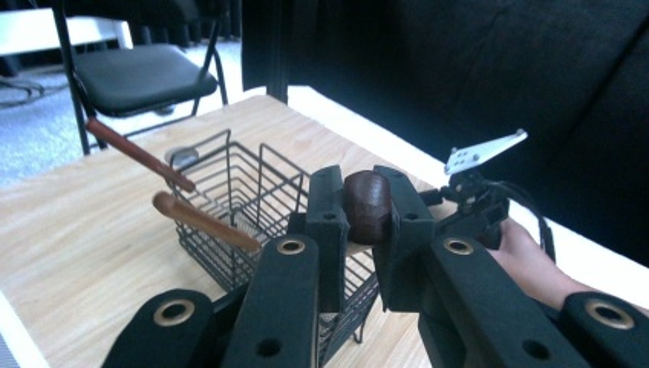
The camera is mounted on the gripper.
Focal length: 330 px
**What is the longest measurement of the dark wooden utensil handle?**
In real life, the dark wooden utensil handle is about 0.020m long.

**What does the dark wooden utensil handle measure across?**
In reality, the dark wooden utensil handle is 0.012m wide.

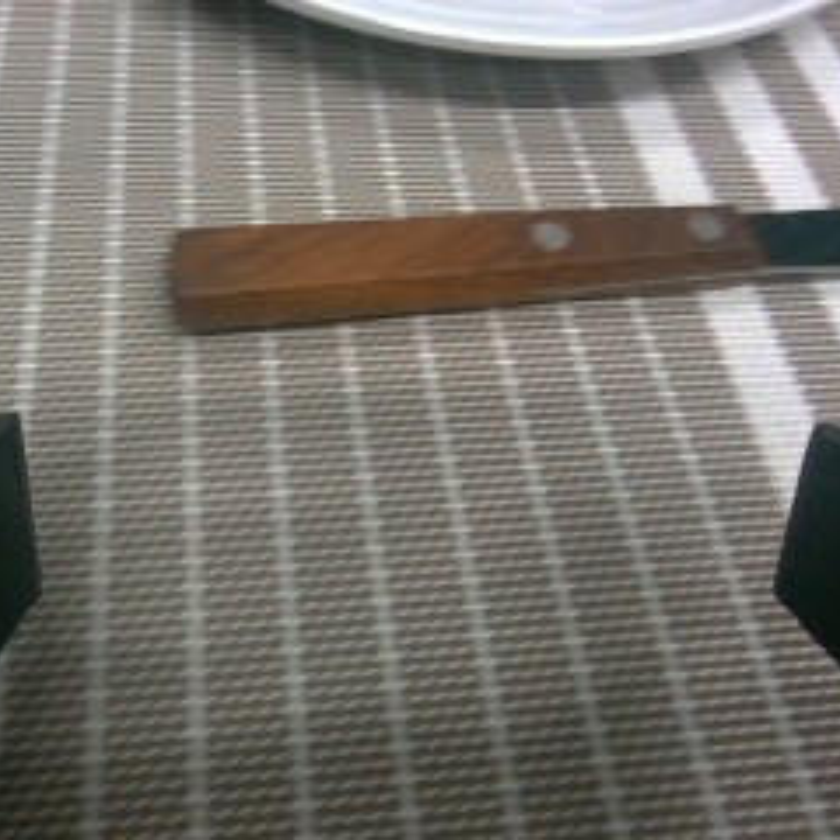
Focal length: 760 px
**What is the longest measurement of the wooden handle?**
In real life, the wooden handle is about 0.103m long.

